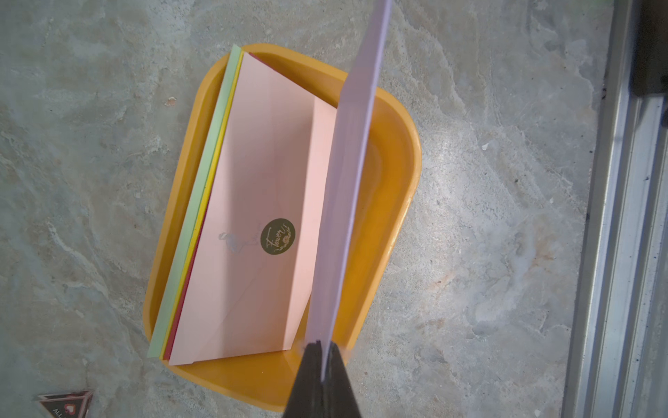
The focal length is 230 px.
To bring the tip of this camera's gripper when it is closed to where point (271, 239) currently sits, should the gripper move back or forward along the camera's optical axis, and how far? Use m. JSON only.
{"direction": "forward", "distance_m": 0.083}

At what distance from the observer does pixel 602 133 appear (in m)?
0.222

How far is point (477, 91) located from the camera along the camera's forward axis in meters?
0.218

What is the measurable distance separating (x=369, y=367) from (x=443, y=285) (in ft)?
0.373

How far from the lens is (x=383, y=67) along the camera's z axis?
0.216m

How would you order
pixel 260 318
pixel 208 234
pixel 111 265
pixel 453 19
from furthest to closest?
pixel 111 265 > pixel 453 19 > pixel 260 318 > pixel 208 234

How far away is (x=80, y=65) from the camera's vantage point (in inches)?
8.37

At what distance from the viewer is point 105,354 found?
247mm

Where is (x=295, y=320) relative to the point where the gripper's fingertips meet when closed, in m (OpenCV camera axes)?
(-0.027, 0.034, 0.110)

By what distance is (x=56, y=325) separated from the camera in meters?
0.243

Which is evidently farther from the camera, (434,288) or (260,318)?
(434,288)

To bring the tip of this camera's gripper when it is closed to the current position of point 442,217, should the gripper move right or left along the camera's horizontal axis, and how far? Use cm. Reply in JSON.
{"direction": "right", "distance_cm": 11.5}

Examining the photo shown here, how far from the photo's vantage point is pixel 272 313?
0.191 metres

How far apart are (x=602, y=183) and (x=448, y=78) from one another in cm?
17.8

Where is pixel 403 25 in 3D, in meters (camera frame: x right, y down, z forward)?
(0.070, -0.162, 0.211)

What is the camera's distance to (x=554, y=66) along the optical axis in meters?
0.216

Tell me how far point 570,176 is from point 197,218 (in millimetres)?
334

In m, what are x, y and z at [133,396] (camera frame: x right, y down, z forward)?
(-0.210, 0.182, 0.253)

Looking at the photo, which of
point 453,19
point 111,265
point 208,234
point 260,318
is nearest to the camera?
point 208,234

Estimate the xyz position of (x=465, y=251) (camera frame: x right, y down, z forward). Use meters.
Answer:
(0.141, 0.033, 0.236)

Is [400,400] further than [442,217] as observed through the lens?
Yes

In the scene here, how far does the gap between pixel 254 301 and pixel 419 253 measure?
162 mm

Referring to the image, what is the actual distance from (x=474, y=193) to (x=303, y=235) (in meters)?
0.173

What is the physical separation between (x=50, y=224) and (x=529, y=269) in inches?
19.04

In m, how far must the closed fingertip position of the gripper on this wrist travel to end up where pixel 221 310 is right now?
0.107

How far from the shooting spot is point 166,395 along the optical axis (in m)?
0.253
